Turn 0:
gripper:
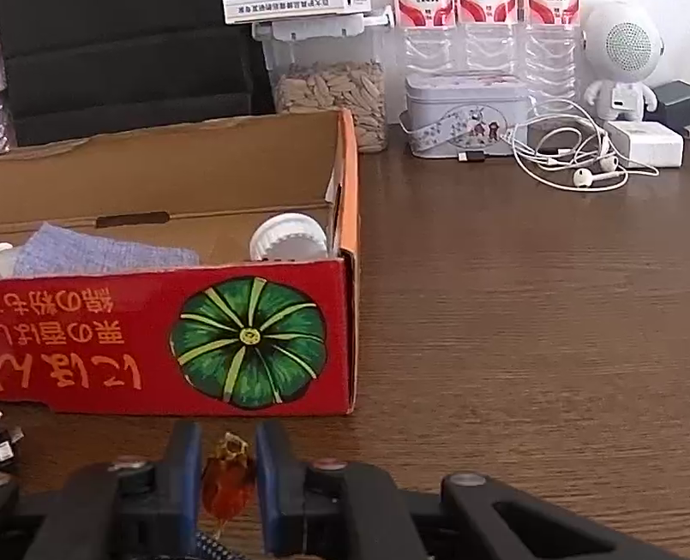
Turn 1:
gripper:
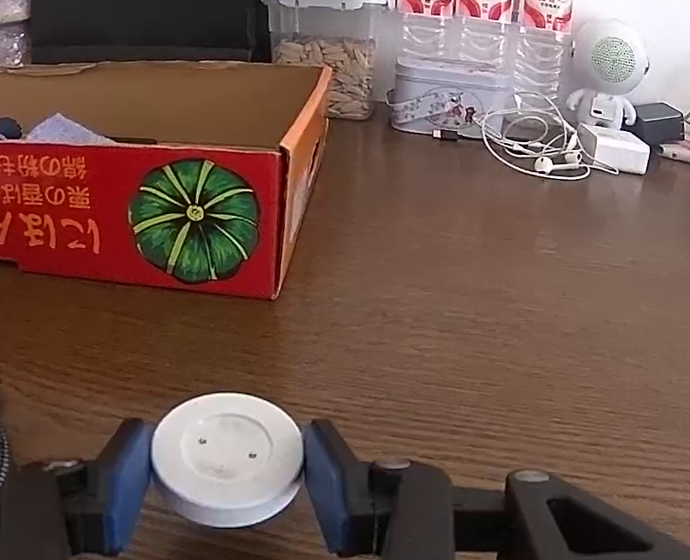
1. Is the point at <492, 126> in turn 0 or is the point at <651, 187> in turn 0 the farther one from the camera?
The point at <492, 126> in turn 0
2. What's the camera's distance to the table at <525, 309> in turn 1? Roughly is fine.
307 mm
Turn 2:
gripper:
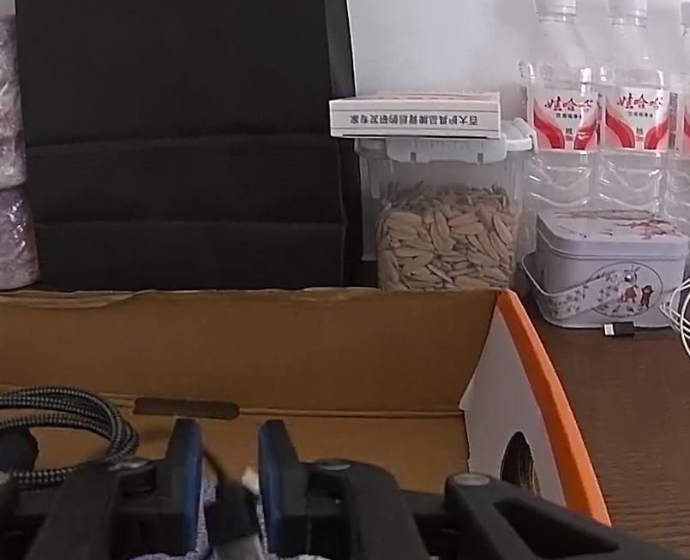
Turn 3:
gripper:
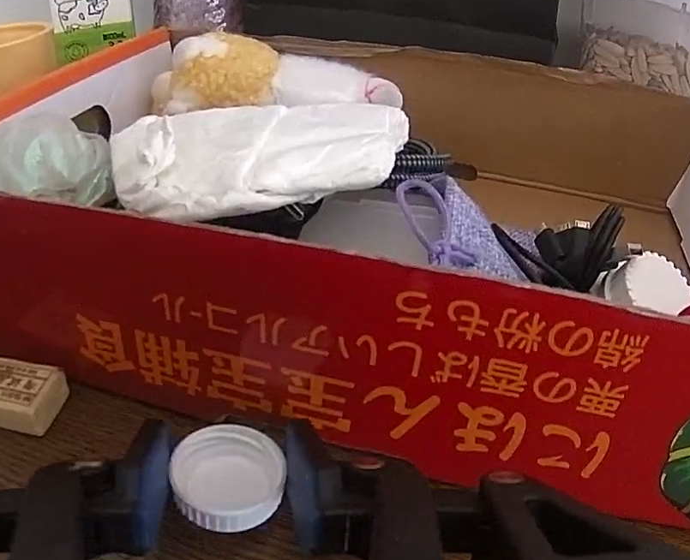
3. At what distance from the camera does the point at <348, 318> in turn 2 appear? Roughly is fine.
304 mm
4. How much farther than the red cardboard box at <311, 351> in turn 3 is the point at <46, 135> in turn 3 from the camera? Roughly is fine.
61 mm
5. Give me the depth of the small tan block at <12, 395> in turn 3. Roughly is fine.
173 mm
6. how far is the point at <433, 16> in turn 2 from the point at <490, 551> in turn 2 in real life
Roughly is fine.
486 mm
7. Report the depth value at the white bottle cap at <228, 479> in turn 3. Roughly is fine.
126 mm
